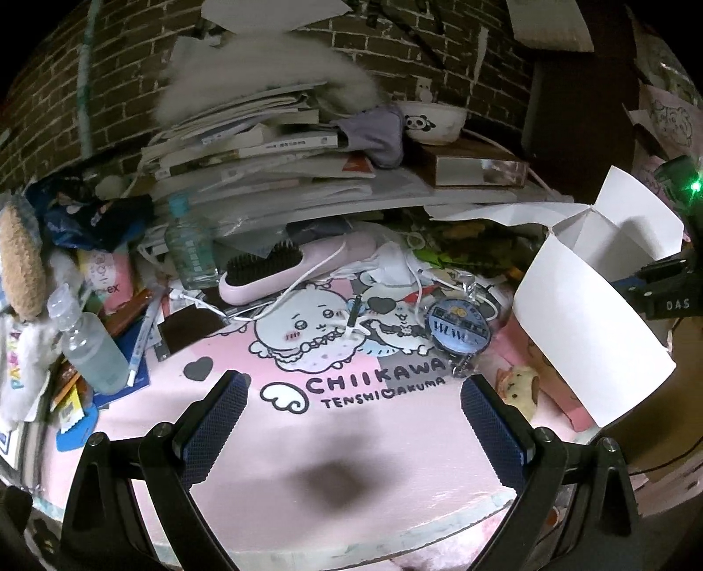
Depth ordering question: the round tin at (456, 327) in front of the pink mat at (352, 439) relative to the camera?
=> No
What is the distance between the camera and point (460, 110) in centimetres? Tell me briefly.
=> Point (460, 110) is at a depth of 27.7cm.
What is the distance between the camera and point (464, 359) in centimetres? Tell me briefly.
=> Seen from the camera, point (464, 359) lies at a depth of 22.6cm.
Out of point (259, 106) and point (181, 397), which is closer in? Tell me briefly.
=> Of point (259, 106) and point (181, 397), the lower depth value goes to point (181, 397).
